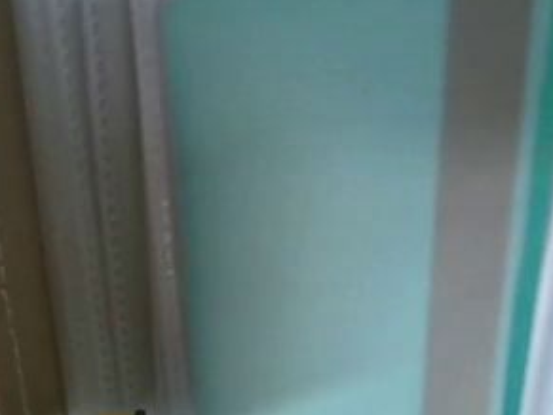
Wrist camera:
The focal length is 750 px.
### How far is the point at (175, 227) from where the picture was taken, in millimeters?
90 millimeters

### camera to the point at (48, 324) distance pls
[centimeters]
9.3 centimeters

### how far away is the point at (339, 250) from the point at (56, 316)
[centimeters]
3.8 centimeters

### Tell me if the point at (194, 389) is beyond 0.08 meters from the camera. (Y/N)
Y

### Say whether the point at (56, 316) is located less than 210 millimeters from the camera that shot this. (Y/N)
Y

